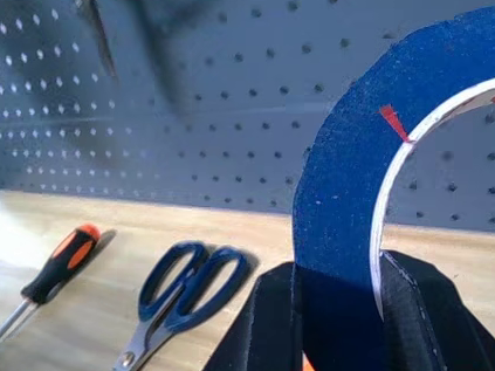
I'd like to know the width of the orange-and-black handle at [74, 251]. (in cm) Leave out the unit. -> 2.7
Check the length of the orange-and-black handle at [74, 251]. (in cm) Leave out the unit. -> 8.8
